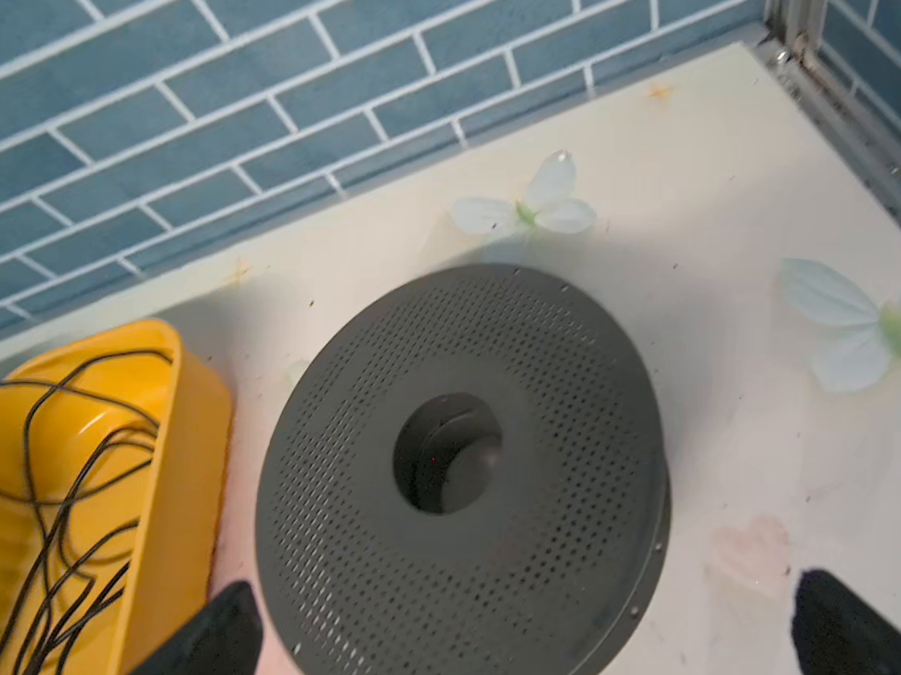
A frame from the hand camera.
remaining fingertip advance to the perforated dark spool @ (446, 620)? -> 7.9 cm.
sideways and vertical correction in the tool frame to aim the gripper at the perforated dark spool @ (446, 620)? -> Left 2.8 cm and down 12.1 cm.
